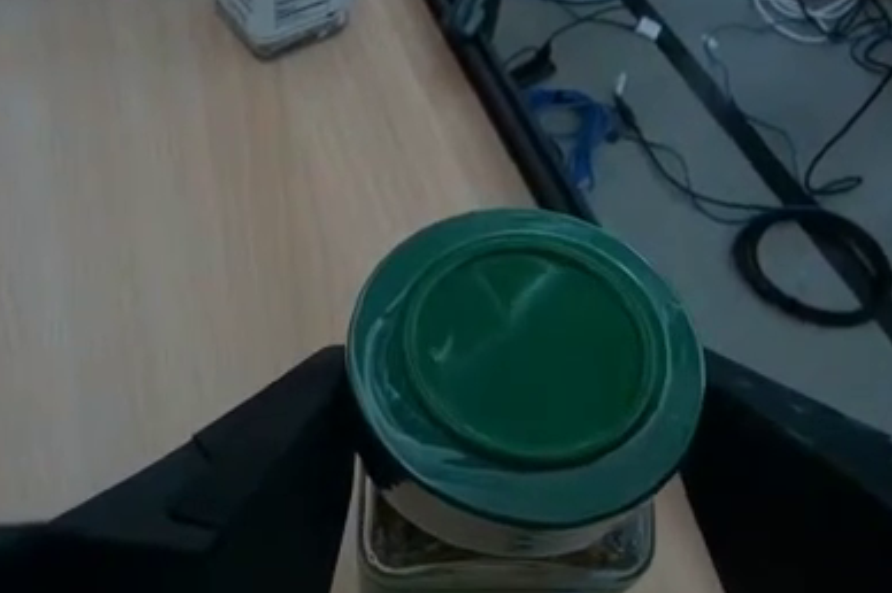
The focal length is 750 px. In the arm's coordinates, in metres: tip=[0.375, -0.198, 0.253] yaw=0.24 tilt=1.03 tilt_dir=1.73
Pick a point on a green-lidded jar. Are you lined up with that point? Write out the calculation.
Green-lidded jar: pixel (525, 359)
Where the gripper would land if lowered vertically: (514, 375)
Offset right in the picture ≈ -0.003 m
Offset up in the picture ≈ -0.009 m (measured parallel to the ground, though from here the point appears above the landing spot)
Picture right, in the arm's axes = (cos(yaw), sin(yaw)) = (cos(0.24), sin(0.24)) = (0.971, 0.238)
Picture up, in the arm's axes = (-sin(yaw), cos(yaw)) = (-0.238, 0.971)
Move = offset right · picture right + offset up · picture up = -0.003 · (0.971, 0.238) + (-0.009) · (-0.238, 0.971) = (-0.001, -0.009) m
New position = tip + move = (0.375, -0.198) + (-0.001, -0.009) = (0.374, -0.207) m
Distance to move = √((-0.001)² + (-0.009)²) = 0.009 m
Lined up (within 0.02 m)? 0.009 < 0.02, so yes
